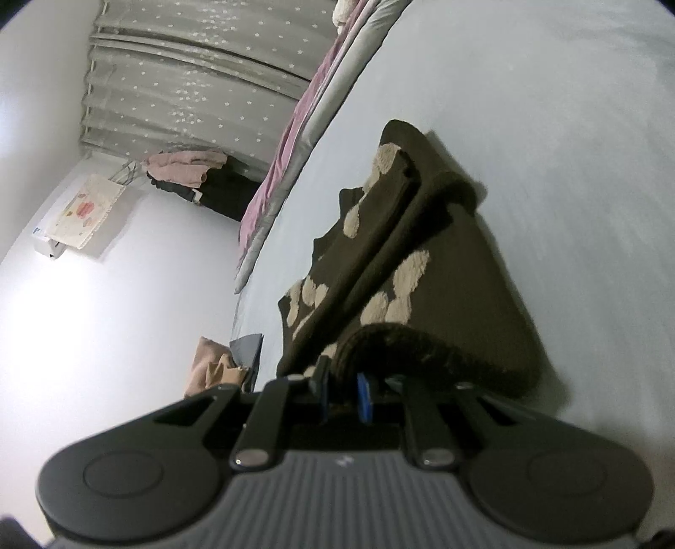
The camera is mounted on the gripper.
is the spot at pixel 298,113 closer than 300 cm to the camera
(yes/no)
Yes
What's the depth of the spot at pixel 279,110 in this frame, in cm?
~212.8 cm
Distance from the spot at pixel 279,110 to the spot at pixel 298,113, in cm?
~133.2 cm
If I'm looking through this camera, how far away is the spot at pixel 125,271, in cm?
~199.5 cm
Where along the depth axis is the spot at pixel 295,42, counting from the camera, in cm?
~170.8 cm
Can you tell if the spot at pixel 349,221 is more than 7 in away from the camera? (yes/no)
Yes
